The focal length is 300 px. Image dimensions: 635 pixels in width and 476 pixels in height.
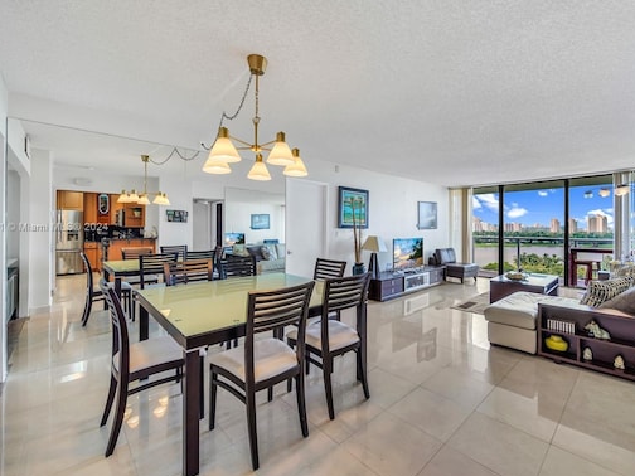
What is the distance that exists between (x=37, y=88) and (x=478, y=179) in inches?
273

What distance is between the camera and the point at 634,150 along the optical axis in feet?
12.2

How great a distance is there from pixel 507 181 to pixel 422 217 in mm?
2107

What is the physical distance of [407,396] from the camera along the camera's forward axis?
7.58ft

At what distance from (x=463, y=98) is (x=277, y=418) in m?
2.86

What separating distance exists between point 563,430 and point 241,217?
3.91m

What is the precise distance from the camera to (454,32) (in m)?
1.58

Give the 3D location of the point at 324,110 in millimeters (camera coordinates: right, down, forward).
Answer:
(88, -1220, 2845)

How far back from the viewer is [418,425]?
6.48 feet

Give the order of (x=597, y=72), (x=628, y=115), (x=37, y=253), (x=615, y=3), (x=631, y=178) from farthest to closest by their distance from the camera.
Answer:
(x=631, y=178) → (x=37, y=253) → (x=628, y=115) → (x=597, y=72) → (x=615, y=3)

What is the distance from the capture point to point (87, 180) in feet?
13.3

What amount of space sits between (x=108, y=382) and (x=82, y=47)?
2.46 m

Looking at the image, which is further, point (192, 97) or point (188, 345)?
point (192, 97)

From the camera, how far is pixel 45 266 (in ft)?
13.8

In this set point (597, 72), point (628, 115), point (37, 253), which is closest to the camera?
point (597, 72)

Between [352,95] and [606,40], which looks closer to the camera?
[606,40]

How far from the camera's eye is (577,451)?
5.44ft

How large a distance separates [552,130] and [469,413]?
3.09m

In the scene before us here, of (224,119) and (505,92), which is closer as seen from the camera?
(505,92)

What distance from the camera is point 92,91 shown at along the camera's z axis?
106 inches

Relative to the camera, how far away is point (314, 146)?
4151 millimetres

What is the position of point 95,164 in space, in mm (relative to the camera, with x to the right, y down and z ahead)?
(-2587, -887, 3890)

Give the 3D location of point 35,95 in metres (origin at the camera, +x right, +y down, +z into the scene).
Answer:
(-2.38, -1.24, 2.86)
